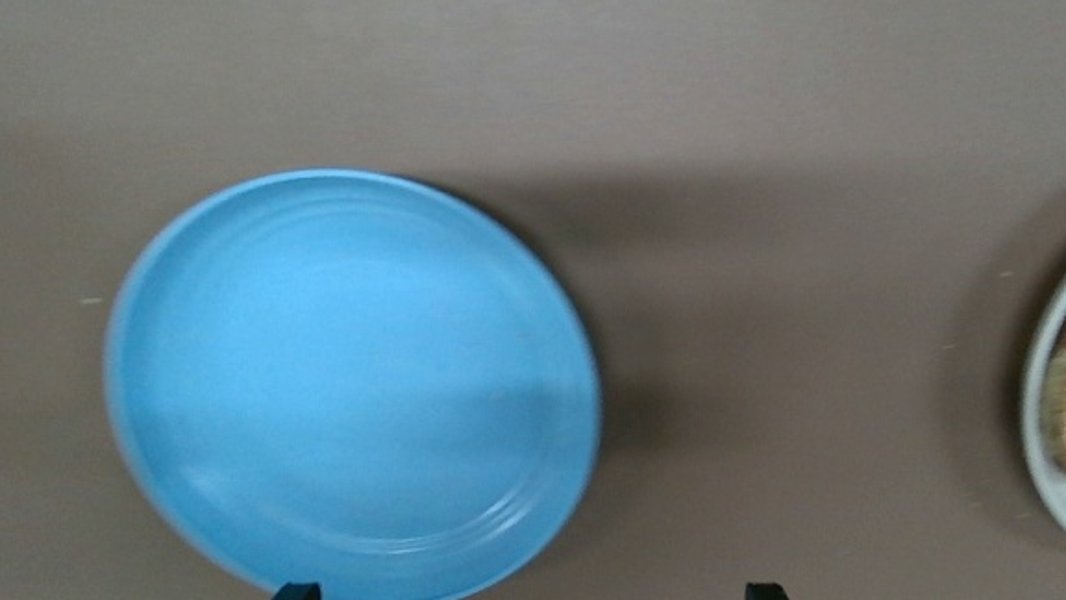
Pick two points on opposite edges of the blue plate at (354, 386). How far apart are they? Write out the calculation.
Actual span ~ 20.2 cm
Edges: (110, 323), (594, 454)
Span in pixels = sqrt((594 - 110)**2 + (454 - 323)**2) = 501 px
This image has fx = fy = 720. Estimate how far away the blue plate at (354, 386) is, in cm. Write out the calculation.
Depth = focal length * actual span / span in pixels = 720 * 20.2 / 501 = 29.0 cm
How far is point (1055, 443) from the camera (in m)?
0.312
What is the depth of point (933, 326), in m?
0.312
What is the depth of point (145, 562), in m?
0.350
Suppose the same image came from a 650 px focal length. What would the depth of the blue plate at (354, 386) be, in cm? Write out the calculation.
Depth = focal length * actual span / span in pixels = 650 * 20.2 / 501 = 26.2 cm
